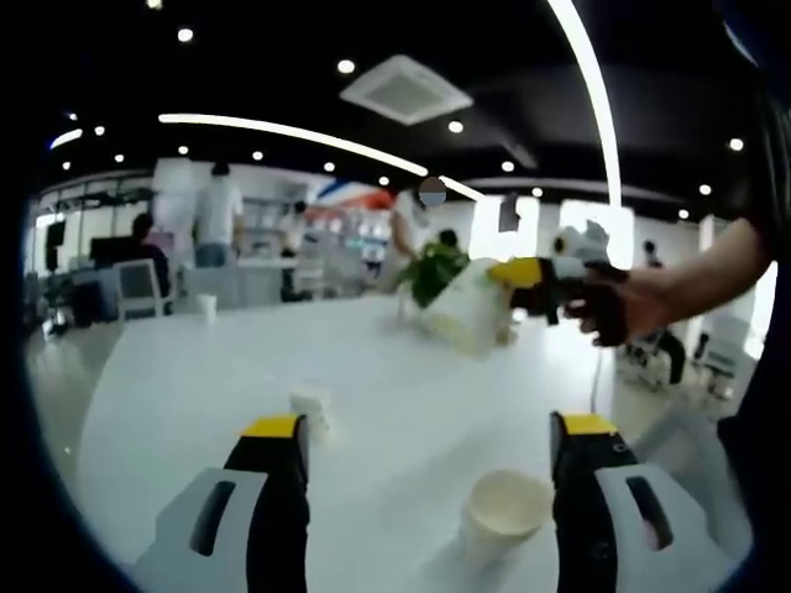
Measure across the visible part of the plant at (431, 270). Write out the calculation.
Real span ≈ 20.9 cm
Opposite edges: (412, 291), (454, 247)
Apparent span = √((454 − 412)² + (291 − 247)²) = 61 px
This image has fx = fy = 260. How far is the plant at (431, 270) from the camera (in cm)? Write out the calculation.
Distance = focal length × real span / apparent span = 260 × 20.9 / 61 = 89.1 cm
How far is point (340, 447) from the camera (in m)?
0.324
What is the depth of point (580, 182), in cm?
353.5
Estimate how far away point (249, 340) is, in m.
0.620
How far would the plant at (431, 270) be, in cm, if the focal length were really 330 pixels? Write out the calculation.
Distance = focal length × real span / apparent span = 330 × 20.9 / 61 = 113.1 cm
